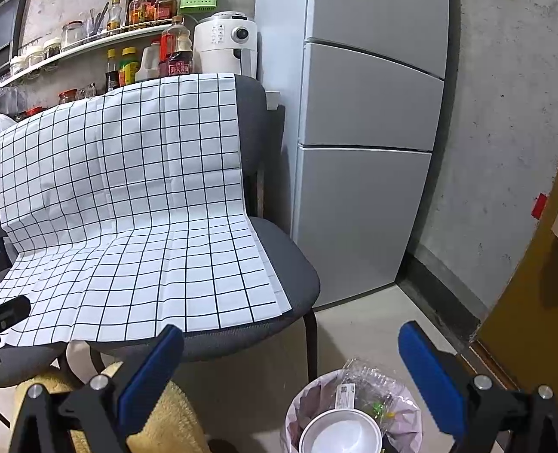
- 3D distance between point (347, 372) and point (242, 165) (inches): 19.9
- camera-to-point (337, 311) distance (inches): 37.4
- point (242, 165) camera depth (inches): 24.1
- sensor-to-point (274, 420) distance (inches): 23.4
